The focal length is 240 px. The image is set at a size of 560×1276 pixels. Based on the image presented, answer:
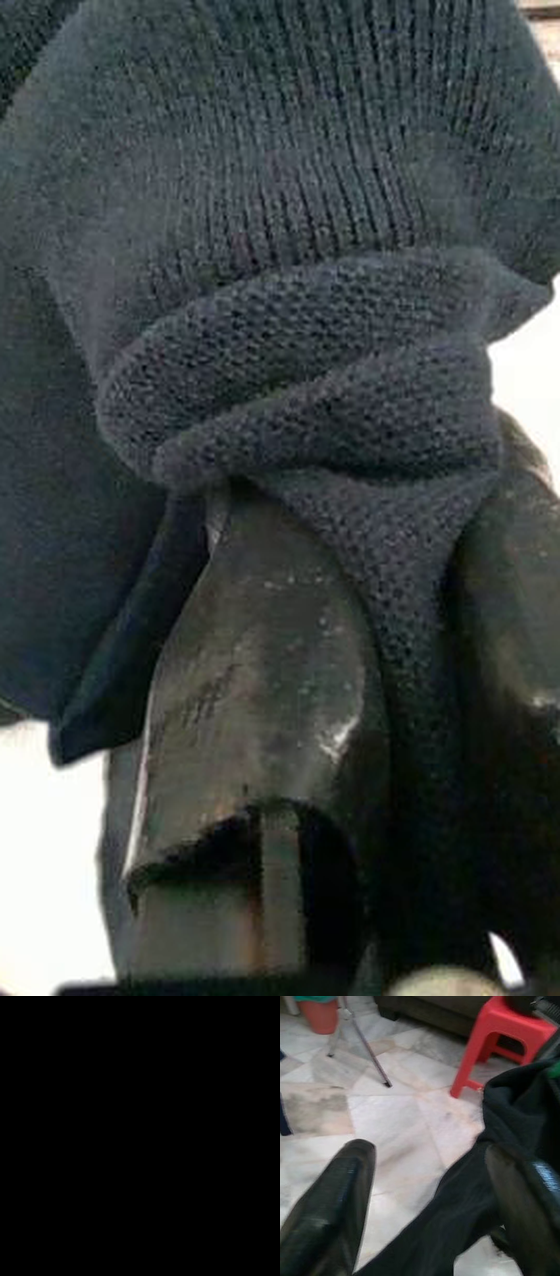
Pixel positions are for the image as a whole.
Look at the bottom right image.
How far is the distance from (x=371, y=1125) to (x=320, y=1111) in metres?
0.248

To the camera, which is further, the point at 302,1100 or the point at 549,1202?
the point at 302,1100

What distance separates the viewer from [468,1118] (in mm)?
1125

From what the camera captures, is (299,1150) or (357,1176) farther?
(299,1150)

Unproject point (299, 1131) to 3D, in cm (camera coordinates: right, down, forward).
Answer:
(-52.2, -1.9, 100.0)

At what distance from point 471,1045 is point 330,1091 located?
0.689 meters

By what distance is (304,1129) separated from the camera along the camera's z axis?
1.007 m

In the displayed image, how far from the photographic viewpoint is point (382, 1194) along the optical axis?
0.882m

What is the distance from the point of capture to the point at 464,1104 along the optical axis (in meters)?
1.168

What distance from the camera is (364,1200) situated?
78 millimetres

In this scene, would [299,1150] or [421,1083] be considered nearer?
[299,1150]

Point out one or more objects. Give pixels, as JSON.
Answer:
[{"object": "cloth", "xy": [529, 1113]}]

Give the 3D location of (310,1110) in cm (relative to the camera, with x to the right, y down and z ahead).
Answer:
(-50.1, -11.7, 106.5)

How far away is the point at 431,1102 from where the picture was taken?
115.2cm

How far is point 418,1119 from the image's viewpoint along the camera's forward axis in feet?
3.558

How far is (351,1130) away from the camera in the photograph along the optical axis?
3.347 ft

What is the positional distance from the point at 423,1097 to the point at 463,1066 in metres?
0.239

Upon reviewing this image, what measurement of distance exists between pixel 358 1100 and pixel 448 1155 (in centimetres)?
50.2
